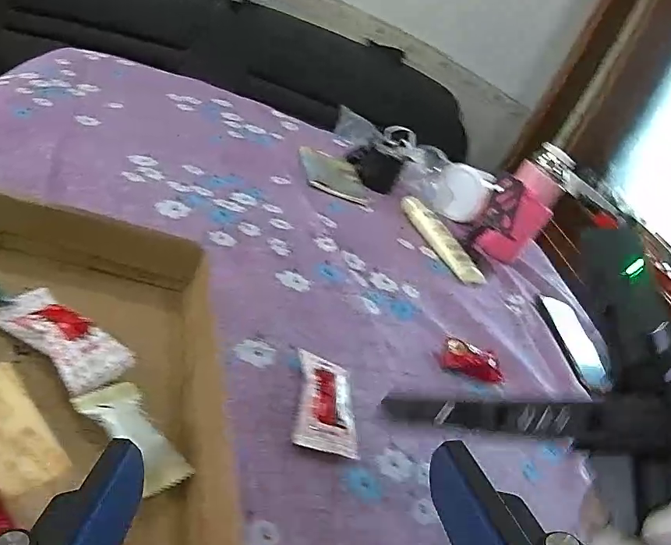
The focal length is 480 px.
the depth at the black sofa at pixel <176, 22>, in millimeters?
The camera is 1298 mm from the black sofa at pixel <176, 22>.
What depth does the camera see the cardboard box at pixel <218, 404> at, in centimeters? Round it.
Depth: 20 cm.
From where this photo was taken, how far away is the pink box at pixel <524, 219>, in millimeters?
Looks like 640 mm.
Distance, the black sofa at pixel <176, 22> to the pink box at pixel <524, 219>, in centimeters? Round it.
About 122 cm, straight-line.
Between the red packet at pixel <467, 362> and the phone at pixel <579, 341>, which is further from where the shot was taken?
The phone is further.
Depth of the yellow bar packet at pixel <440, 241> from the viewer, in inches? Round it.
The depth is 23 in.
